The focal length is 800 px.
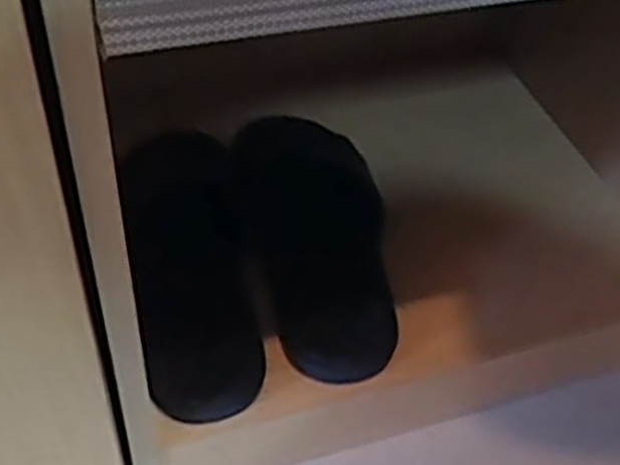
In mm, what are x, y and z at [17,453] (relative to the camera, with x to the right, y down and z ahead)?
(-174, 131, 484)

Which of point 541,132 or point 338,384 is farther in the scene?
point 541,132

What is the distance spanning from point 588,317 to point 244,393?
0.300 metres

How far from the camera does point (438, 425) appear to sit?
68.0 centimetres

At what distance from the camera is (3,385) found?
43.4cm

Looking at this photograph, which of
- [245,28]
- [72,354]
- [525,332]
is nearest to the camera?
[245,28]

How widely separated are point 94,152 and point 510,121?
53.9 centimetres

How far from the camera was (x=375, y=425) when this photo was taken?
0.658m

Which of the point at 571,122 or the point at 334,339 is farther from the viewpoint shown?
the point at 571,122

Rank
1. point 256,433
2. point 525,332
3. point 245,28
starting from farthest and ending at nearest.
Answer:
point 525,332
point 256,433
point 245,28

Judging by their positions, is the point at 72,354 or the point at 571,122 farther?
the point at 571,122

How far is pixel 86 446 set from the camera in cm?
50.3

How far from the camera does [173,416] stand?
57.3 centimetres

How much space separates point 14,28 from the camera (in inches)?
11.32

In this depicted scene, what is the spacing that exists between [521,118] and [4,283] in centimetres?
56.8

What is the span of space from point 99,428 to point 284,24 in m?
0.283

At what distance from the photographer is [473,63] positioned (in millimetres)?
811

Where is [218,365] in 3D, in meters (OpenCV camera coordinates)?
(-0.067, 0.098, 0.596)

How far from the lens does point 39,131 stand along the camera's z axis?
12.68 inches

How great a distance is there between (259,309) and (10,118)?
0.325 meters

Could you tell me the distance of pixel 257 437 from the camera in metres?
0.602

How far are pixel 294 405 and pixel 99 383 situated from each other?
180mm

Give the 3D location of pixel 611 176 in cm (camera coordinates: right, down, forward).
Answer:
(28.3, -5.2, 74.5)
